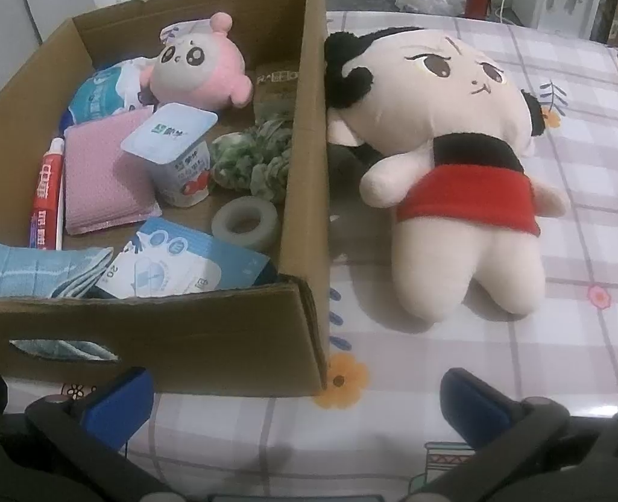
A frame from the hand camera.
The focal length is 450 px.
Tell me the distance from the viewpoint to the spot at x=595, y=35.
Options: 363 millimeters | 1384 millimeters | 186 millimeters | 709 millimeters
1384 millimeters

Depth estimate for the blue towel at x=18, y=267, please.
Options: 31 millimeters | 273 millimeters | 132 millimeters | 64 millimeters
273 millimeters

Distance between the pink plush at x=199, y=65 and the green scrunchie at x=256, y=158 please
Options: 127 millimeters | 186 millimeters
127 millimeters

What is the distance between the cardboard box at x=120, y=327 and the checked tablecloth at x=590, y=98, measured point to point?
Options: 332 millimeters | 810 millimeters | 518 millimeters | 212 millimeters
518 millimeters

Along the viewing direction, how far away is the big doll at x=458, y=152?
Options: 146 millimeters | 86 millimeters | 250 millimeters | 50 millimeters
250 millimeters

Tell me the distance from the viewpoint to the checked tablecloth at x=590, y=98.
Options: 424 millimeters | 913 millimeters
424 millimeters

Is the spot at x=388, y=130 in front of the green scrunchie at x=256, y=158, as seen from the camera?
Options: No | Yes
Yes

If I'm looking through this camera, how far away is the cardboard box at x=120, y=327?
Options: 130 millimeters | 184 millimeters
184 millimeters

